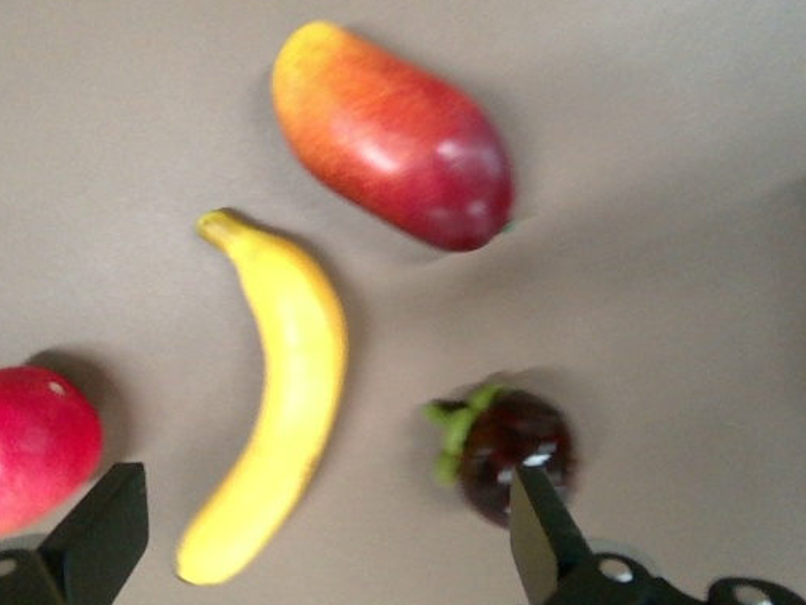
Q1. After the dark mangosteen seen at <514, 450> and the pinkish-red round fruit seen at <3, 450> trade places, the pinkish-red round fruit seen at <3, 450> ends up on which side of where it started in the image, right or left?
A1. Right.

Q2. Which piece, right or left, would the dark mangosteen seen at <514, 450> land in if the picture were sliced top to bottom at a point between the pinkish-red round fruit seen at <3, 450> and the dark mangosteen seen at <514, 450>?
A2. Right.

